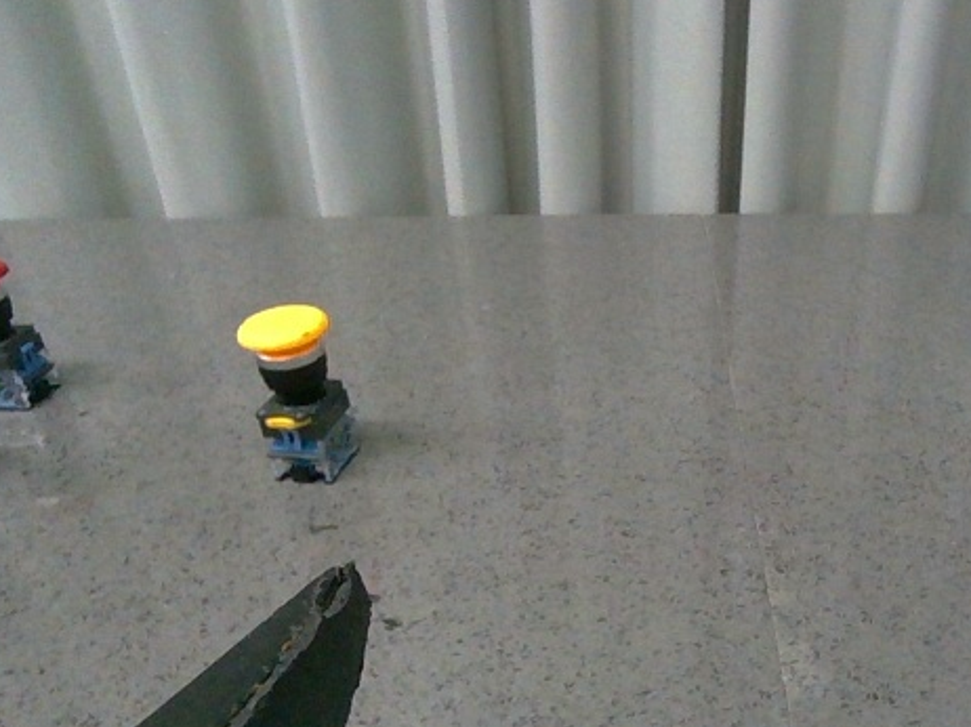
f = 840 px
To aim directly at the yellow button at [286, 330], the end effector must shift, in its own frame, down.
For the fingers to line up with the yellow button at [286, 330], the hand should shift 5.8 in left.
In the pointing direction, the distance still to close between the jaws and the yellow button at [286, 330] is 9.7 in.
